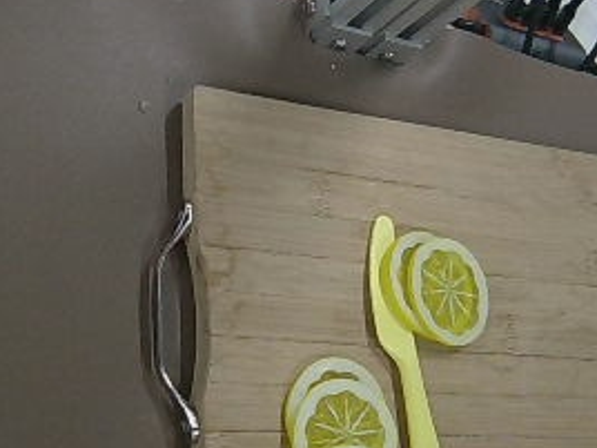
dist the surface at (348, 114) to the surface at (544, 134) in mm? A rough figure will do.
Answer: ~157 mm
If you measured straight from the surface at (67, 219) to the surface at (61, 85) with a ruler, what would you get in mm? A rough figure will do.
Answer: ~69 mm
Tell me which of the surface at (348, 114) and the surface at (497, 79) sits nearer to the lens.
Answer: the surface at (348, 114)
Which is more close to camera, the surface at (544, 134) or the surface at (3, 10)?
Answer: the surface at (3, 10)
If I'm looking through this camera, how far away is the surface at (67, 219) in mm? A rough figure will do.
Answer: ~486 mm
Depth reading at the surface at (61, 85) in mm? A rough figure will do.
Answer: ~506 mm
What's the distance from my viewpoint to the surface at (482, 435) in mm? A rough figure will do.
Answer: ~550 mm
